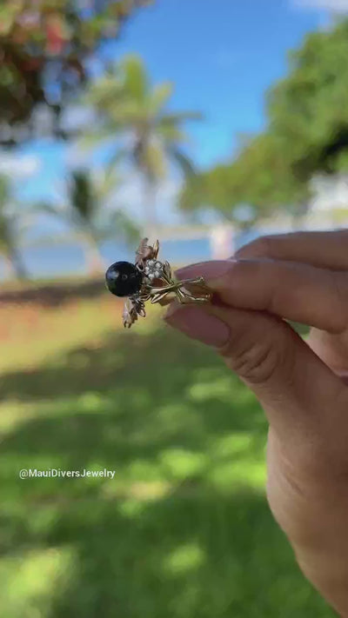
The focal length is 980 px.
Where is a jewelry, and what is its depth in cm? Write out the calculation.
Position in the image: (150, 283)
Endpoints: (105, 278), (211, 291)
Apparent span = √((211 − 105)² + (291 − 278)²) = 107 px
Actual span ≈ 2.4 cm
Depth = focal length × actual span ÷ apparent span = 980 × 2.4 ÷ 107 = 22.0 cm
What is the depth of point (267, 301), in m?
0.228
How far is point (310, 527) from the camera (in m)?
0.256
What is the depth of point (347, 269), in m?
0.245
